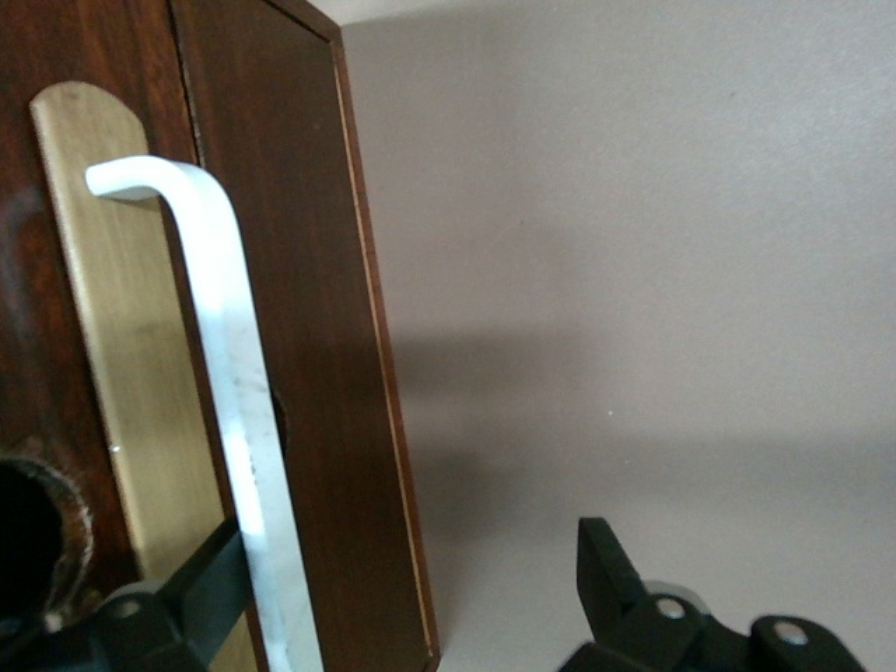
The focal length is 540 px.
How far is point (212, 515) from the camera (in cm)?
15.8
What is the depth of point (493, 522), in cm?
28.3
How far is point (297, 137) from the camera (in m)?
0.226
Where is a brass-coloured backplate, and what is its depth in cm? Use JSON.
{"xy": [126, 380], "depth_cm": 13.7}
